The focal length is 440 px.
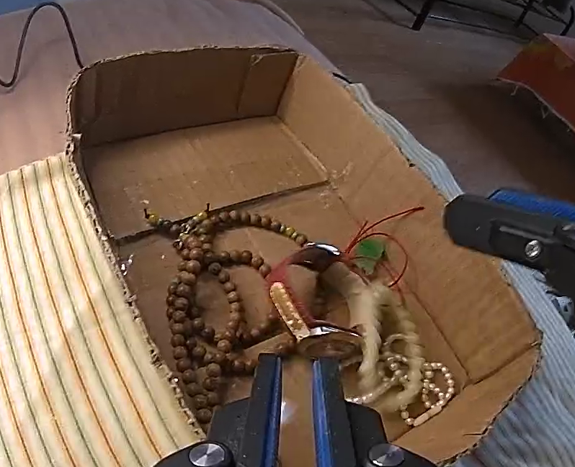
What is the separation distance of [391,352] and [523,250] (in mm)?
126

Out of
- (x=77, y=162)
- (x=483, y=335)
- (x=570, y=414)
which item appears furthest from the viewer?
(x=570, y=414)

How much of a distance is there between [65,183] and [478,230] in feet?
0.76

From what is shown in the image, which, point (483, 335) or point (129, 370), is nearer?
point (129, 370)

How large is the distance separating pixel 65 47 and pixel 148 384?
1.031 ft

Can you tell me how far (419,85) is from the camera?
125.3 centimetres

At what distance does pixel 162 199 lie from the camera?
0.830 ft

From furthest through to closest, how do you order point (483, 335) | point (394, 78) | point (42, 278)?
point (394, 78), point (483, 335), point (42, 278)

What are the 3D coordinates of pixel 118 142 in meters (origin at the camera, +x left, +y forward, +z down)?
(0.110, 0.272, -0.061)

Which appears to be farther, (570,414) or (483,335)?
(570,414)

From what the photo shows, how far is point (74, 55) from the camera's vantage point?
0.34m

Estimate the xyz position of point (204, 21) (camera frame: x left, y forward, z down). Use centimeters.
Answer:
(8.9, 43.2, -22.7)

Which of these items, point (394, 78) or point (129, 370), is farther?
point (394, 78)

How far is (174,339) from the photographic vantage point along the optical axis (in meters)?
0.20

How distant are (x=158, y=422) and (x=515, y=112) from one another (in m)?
1.58

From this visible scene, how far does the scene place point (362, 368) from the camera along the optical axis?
0.20 meters

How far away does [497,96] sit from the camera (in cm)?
143.2

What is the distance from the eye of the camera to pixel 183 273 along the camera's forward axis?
0.22m

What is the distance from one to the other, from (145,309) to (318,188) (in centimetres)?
14.6

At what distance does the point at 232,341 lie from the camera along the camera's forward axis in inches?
8.13

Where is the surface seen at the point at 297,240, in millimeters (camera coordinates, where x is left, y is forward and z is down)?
(-6, 266, 4)

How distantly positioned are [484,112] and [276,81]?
1201mm

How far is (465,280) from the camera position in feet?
0.79
